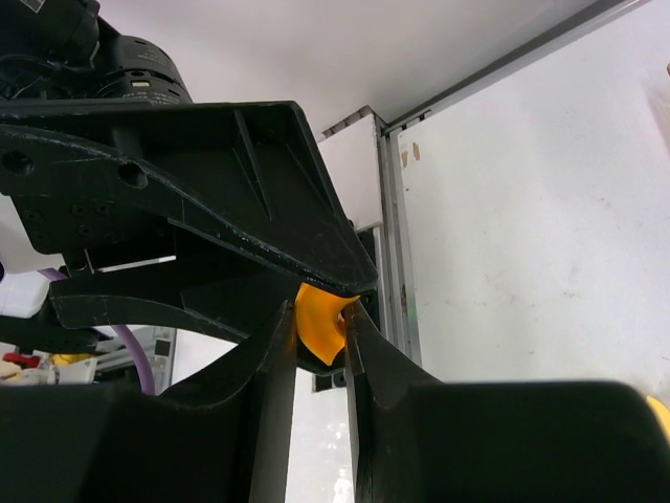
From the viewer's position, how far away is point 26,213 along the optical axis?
147 mm

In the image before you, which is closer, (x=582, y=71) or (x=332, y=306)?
(x=332, y=306)

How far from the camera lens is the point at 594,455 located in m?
0.031

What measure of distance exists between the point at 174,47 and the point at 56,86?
400 millimetres

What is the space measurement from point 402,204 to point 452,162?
0.082 m

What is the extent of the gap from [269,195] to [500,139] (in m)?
0.419

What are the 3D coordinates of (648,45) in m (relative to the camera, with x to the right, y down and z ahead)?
(0.309, -0.207, 0.406)

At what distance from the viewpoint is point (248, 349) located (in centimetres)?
9.6

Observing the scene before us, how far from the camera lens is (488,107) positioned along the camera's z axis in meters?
0.505

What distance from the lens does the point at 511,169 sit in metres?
0.459

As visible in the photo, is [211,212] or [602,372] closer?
[211,212]

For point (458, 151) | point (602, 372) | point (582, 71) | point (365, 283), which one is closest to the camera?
point (365, 283)

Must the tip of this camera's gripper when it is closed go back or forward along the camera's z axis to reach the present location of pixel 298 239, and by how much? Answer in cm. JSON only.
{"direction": "back", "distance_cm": 1.9}

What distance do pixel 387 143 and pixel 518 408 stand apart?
2.011 feet

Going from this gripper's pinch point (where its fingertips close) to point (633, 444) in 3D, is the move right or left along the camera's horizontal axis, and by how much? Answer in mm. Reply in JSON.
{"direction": "right", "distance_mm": 29}

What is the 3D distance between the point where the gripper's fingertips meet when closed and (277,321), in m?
0.032

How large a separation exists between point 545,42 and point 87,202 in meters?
0.593

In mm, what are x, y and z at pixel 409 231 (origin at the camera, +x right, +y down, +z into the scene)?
(92, -29, 525)

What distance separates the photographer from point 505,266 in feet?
1.409

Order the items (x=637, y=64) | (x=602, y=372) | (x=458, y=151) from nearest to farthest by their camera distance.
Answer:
(x=602, y=372) < (x=637, y=64) < (x=458, y=151)

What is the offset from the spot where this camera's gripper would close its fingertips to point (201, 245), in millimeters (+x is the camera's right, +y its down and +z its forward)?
(-57, -23, 40)

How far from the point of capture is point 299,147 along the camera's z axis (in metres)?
0.155

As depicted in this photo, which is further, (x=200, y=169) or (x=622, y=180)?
(x=622, y=180)

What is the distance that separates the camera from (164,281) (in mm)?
174

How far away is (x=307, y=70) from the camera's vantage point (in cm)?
58.6

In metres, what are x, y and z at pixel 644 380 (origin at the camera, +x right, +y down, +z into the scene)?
(0.245, 0.101, 0.326)

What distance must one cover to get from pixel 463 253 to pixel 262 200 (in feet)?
1.212
